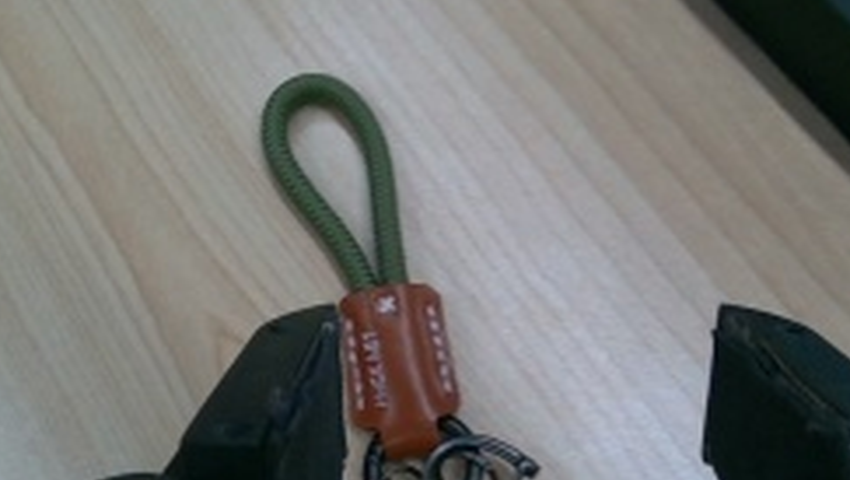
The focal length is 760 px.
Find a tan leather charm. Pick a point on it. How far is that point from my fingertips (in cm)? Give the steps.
Where the fingertips would meet: pixel (520, 376), depth ≈ 11.2 cm
Tan leather charm: pixel (397, 348), depth ≈ 17.7 cm
Forward = object depth - fingertip depth = 17.7 - 11.2 = 6.5 cm
Right of the fingertips ≈ -2.3 cm
Down from the fingertips ≈ -0.2 cm
Straight-line distance = sqrt(forward^2 + right^2 + down^2) = sqrt(6.5^2 + (-2.3)^2 + (-0.2)^2) = 6.9 cm
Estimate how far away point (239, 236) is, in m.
0.198
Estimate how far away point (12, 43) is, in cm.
21.5
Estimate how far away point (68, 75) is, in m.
0.212
